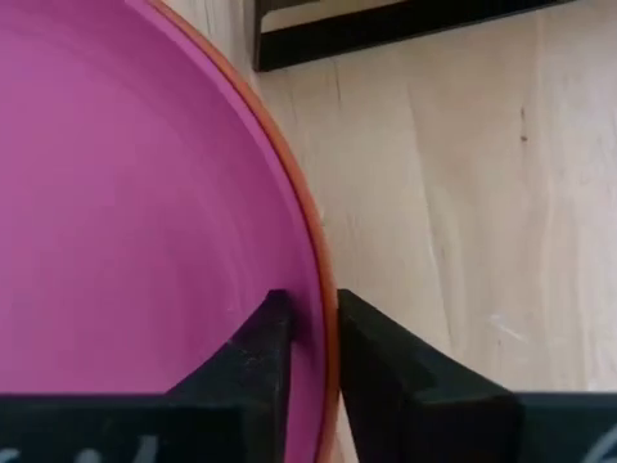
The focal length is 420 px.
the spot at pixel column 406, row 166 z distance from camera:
129 millimeters
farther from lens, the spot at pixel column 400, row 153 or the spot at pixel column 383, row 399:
the spot at pixel column 400, row 153
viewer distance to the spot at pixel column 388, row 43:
127 millimeters
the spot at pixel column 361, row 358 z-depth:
80 millimeters
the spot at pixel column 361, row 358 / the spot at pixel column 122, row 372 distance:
76 millimeters
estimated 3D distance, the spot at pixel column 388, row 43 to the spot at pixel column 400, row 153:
33 millimeters
